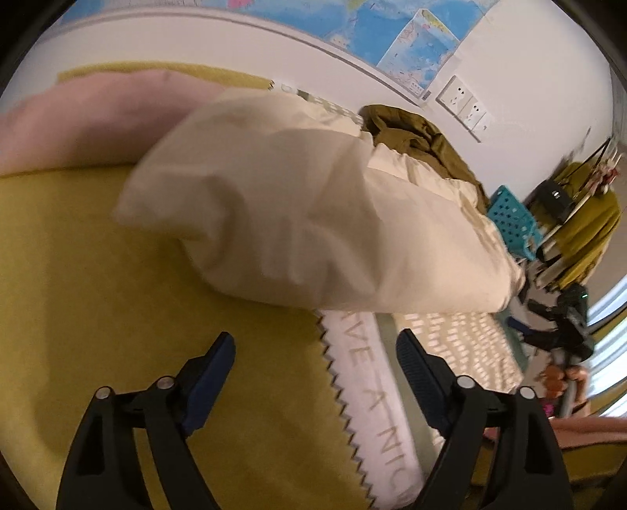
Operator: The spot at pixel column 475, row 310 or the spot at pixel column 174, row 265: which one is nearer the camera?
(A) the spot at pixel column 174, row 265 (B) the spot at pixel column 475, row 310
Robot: (A)
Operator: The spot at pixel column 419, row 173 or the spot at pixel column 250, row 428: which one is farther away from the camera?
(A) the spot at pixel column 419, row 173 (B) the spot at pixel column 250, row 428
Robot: (A)
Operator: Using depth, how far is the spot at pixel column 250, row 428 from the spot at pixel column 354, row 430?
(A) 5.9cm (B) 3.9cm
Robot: (A)
